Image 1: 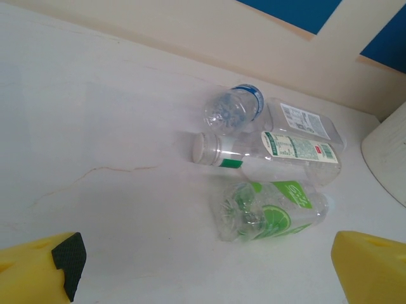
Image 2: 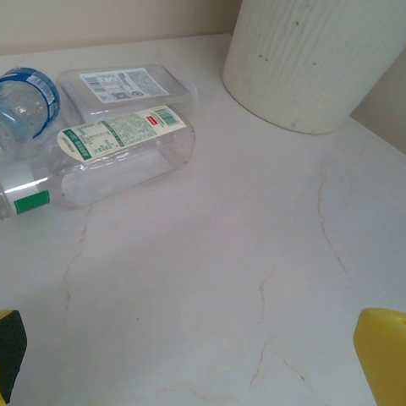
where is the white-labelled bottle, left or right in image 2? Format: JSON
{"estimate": "left"}
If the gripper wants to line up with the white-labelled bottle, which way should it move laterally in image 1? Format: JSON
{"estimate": "right"}
